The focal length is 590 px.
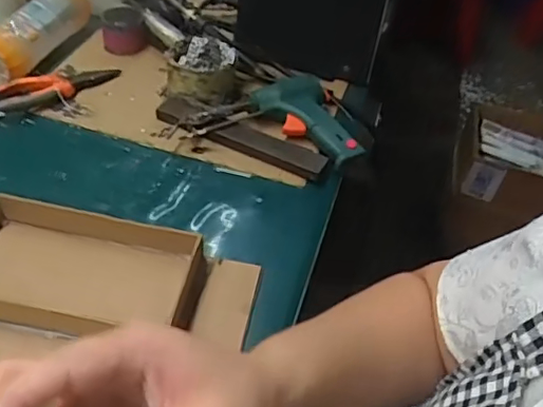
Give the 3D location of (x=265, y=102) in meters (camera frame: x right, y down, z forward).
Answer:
(-0.007, -0.115, 0.663)

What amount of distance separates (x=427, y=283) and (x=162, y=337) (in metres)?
0.228

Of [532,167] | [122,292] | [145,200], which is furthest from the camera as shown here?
[532,167]

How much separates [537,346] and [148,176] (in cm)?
43.6

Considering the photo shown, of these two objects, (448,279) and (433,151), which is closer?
(448,279)

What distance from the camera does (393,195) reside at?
1.391 meters

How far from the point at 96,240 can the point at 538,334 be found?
393 mm

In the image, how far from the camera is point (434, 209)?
149.7 cm

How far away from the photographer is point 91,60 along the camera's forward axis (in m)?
0.756

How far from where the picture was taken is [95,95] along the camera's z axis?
706 mm

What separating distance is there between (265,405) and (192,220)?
327 millimetres

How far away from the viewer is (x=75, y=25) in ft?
2.647

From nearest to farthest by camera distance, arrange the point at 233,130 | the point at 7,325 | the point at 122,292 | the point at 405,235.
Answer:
1. the point at 7,325
2. the point at 122,292
3. the point at 233,130
4. the point at 405,235

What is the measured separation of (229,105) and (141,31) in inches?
7.61

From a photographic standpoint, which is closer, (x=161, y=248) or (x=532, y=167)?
(x=161, y=248)

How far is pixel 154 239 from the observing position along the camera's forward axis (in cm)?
52.7

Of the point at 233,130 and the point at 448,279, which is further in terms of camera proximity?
the point at 233,130

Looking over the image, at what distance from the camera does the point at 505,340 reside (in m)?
0.287

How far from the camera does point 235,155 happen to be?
2.112 feet

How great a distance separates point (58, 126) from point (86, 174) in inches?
3.62

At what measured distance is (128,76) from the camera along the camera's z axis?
0.733 metres

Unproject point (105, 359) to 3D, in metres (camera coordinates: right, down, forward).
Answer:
(-0.066, 0.062, 0.234)

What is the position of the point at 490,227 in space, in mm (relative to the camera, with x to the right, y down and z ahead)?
(604, 65, 1611)
